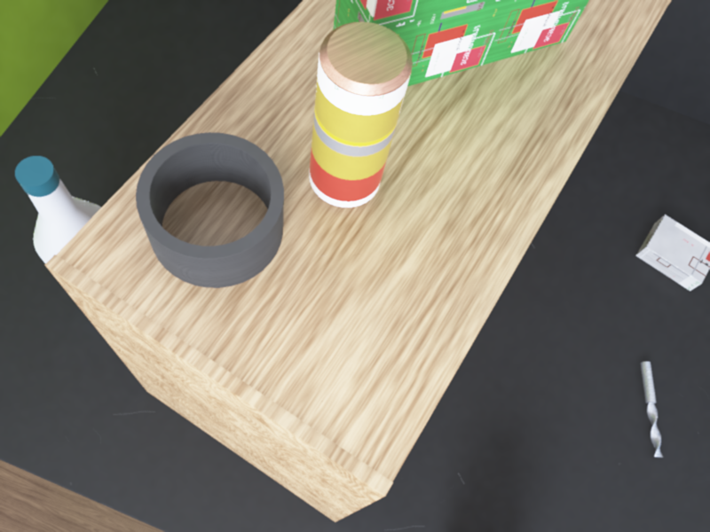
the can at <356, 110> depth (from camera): 36.2 cm
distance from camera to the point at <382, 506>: 73.7 cm
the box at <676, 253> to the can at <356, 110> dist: 69.4 cm
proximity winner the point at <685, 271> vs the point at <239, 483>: the point at <239, 483>
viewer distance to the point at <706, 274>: 88.0 cm
